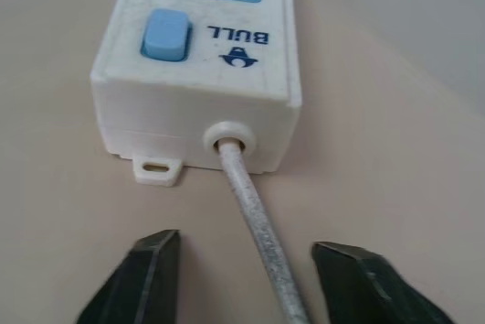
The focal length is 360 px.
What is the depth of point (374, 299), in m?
0.070
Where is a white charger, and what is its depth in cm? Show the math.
Position in the image: (195, 70)
Endpoints: (93, 90), (300, 90)
Size in the image = 300 - 93 = 207 px
Real size ≈ 6.0 cm
Depth = focal length · real size / size in the image = 360 · 6.0 / 207 = 10.4 cm
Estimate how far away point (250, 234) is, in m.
0.113
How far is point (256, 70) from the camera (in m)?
0.107
